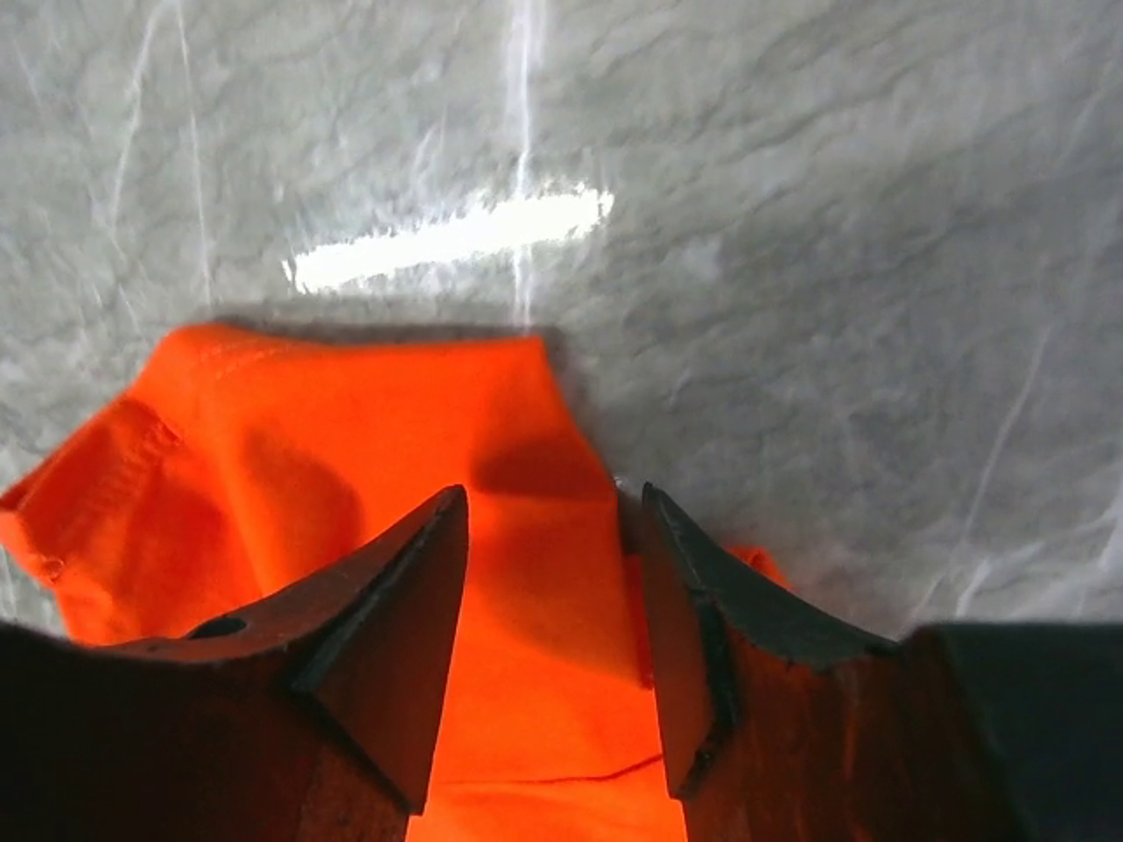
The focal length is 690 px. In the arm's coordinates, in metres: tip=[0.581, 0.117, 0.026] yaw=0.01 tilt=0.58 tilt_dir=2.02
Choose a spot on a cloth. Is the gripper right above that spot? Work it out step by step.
Cloth: at (255, 456)
Spot straight below the gripper: (553, 499)
Error right in the image ≈ -0.066 m
Error up in the image ≈ 0.008 m
Image right, in the arm's axes = (cos(yaw), sin(yaw)) = (cos(0.01), sin(0.01)) = (1.000, 0.010)
Image up, in the arm's axes = (-sin(yaw), cos(yaw)) = (-0.010, 1.000)
Move = error right × image right + error up × image up = -0.066 × (1.000, 0.010) + 0.008 × (-0.010, 1.000) = (-0.066, 0.007) m
Goal = tip + move = (0.581, 0.117) + (-0.066, 0.007) = (0.515, 0.124) m
Length of the move = √((-0.066)² + 0.007²) = 0.066 m
Lined up (within 0.02 m)? 0.066 ≥ 0.02, so no
